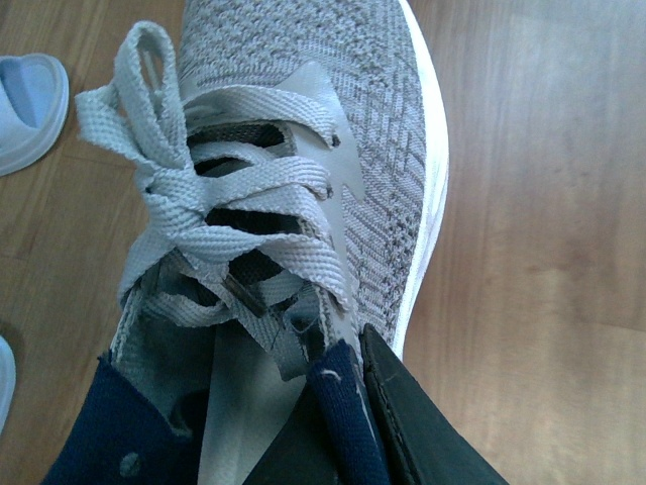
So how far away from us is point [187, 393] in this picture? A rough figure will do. ~10 centimeters
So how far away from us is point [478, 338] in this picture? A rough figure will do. ~35 centimeters
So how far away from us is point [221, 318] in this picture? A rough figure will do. ~10 centimeters
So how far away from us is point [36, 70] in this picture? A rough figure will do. ~39 centimeters
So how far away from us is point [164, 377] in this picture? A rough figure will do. ~10 centimeters
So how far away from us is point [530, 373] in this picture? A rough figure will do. ~35 centimeters
